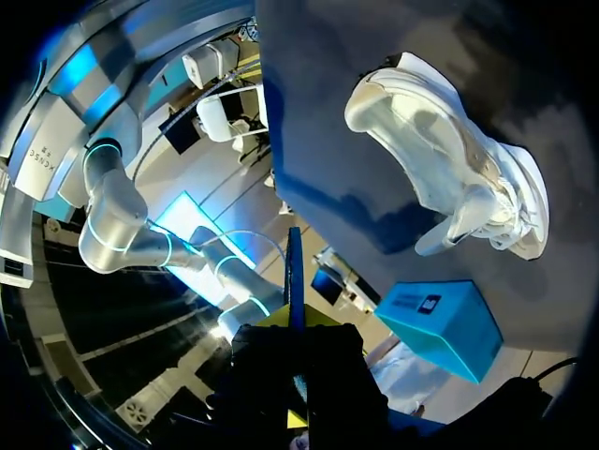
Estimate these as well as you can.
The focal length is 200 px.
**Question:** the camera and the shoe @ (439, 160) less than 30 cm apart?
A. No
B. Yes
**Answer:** B.

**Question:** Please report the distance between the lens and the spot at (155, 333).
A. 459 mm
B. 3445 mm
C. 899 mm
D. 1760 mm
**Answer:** B.

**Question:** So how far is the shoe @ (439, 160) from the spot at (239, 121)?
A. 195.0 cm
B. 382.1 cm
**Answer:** A.

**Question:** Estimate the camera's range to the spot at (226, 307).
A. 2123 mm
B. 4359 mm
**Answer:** A.

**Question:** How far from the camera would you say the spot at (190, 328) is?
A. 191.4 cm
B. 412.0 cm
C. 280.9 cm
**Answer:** B.

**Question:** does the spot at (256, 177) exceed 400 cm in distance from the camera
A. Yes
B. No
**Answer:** B.

